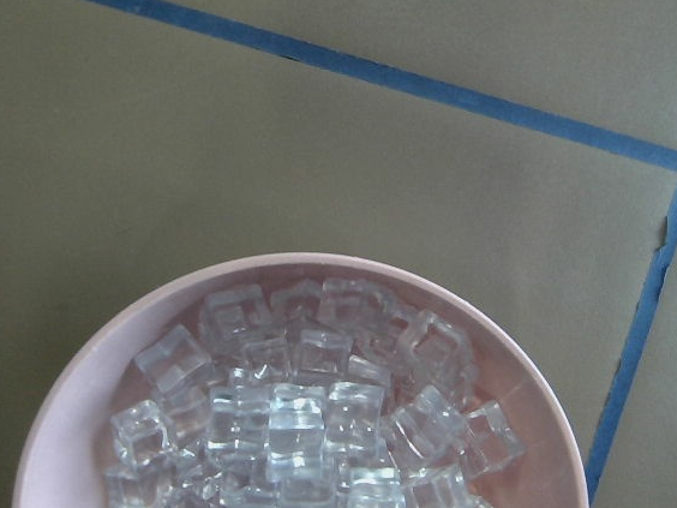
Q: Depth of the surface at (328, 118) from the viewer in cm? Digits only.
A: 28
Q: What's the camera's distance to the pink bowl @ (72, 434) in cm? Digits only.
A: 21
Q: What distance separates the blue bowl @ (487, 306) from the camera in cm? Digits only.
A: No blue bowl in this image.
